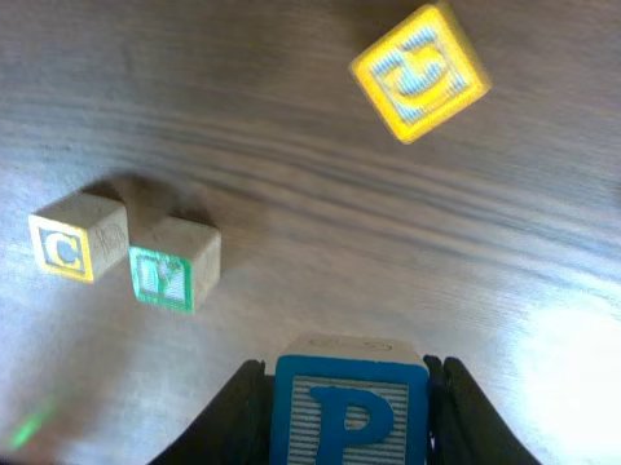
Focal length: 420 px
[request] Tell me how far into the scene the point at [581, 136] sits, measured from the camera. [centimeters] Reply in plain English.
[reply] Relative to the camera, the point at [581, 136] sits at a depth of 15.4 cm.
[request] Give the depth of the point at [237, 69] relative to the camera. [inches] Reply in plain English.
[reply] Along the camera's viewing axis, the point at [237, 69] is 6.8 in out.
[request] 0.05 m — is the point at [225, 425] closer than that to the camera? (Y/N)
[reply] N.
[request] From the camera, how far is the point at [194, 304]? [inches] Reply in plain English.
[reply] From the viewpoint of this photo, the point at [194, 304] is 7.9 in away.
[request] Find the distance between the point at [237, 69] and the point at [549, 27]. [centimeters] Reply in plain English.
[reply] A string stretched from the point at [237, 69] to the point at [549, 27] would measure 11.8 cm.
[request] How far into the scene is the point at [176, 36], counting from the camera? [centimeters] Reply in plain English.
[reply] The point at [176, 36] has a depth from the camera of 17.4 cm.
